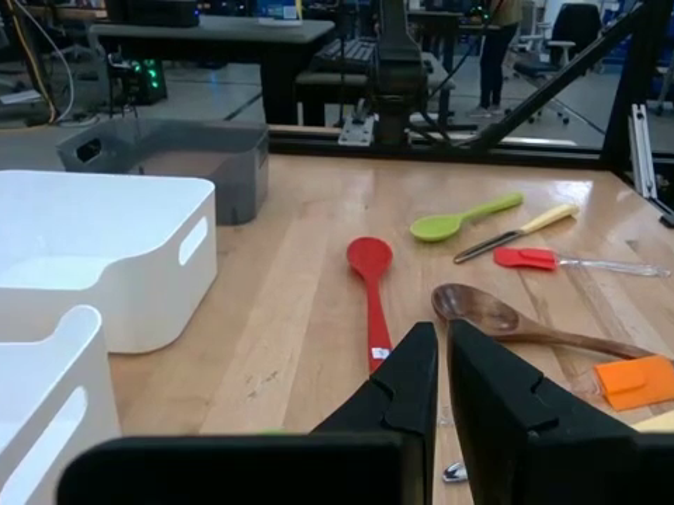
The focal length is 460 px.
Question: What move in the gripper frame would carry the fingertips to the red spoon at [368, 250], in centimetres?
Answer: 3.7 cm left, 8.6 cm down and 31.2 cm forward

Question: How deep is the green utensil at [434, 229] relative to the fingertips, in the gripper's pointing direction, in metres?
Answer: approx. 0.367 m

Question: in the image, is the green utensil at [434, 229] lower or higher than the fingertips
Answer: higher

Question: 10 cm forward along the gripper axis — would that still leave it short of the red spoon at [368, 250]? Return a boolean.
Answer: true

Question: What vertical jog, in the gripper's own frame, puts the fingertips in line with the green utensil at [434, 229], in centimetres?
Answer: 8.2 cm down

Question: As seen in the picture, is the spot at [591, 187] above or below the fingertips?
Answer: above

